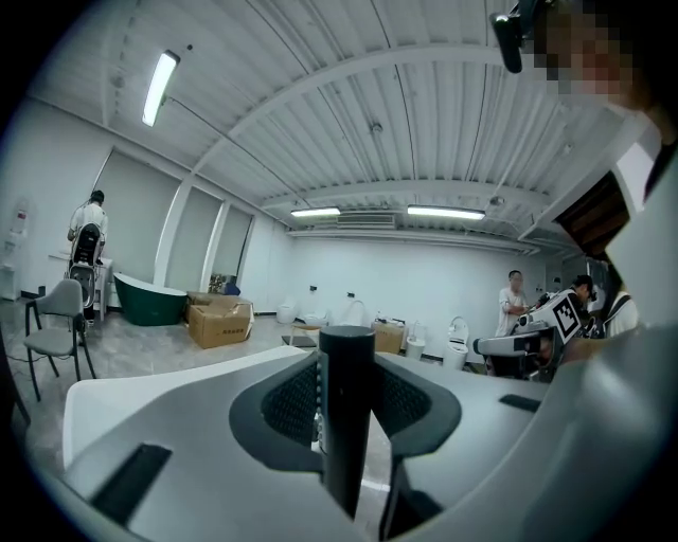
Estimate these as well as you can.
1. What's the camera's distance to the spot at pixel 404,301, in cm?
Around 346.6 centimeters.
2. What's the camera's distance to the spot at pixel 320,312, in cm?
Around 396.6 centimeters.
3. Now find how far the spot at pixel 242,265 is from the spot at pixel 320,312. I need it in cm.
Around 229.7 centimeters.
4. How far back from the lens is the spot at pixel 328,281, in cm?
Around 433.8 centimeters.
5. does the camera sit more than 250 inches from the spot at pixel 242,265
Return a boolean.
False
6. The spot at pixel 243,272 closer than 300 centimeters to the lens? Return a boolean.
False
